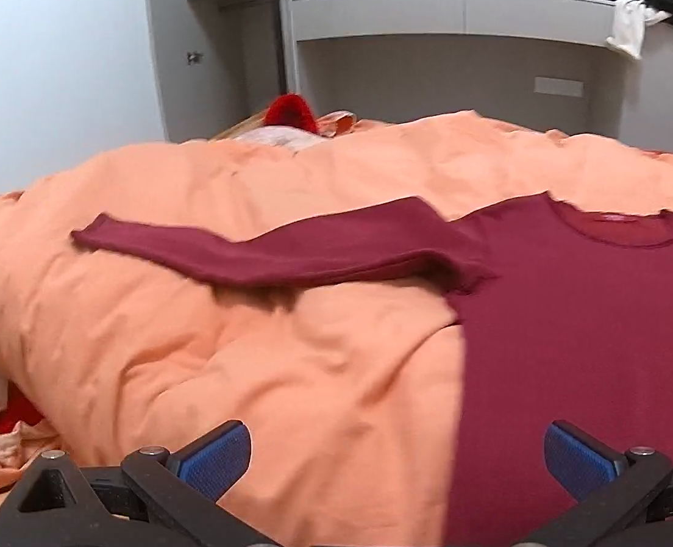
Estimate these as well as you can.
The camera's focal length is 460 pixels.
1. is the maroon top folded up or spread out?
it's spread out, with one sleeve stretched to the left.
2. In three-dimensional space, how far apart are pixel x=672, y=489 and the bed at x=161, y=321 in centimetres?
It comes to 36.3 centimetres.
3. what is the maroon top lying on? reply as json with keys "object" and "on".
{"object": "maroon top", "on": "orange bedding"}
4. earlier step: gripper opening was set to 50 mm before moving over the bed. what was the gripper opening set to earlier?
it was set to 50 mm.
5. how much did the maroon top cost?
i can't tell the price of the top from a photo.
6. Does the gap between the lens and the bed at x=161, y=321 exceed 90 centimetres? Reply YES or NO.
NO
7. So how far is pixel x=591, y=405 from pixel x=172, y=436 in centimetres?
Estimated: 28.1 centimetres.
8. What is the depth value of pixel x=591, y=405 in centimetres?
24.7 centimetres from the camera.
